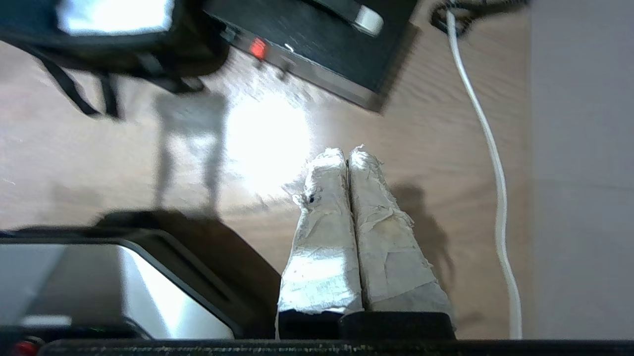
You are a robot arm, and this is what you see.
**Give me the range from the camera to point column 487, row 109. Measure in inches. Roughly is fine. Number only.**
23

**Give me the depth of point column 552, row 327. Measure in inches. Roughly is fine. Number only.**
22

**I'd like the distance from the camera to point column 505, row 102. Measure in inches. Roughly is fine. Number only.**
23

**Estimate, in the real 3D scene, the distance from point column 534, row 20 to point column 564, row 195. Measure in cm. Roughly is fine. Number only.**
32

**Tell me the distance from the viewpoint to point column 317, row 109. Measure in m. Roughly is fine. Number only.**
0.60

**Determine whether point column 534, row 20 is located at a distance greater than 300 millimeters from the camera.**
Yes.

